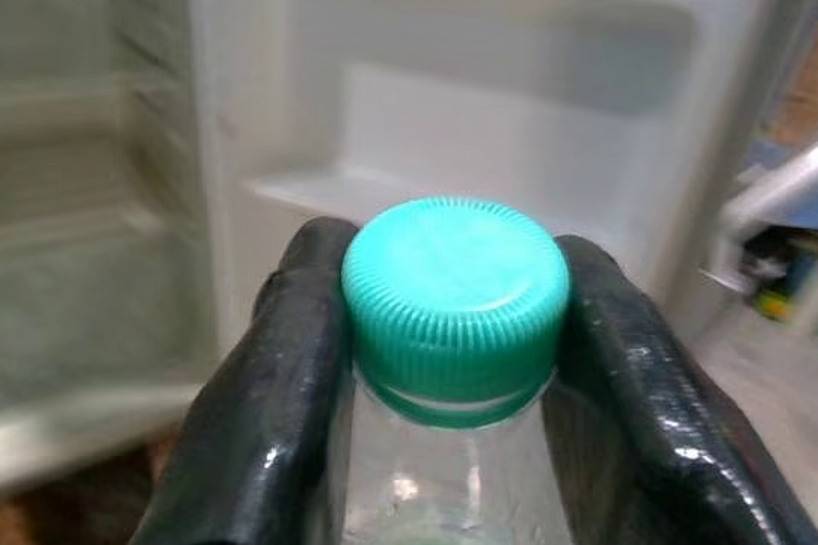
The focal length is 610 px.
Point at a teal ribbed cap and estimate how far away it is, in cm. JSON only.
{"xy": [455, 283], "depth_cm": 7.7}
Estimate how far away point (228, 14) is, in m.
0.47
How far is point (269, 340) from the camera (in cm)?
6.6
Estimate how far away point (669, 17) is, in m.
0.38
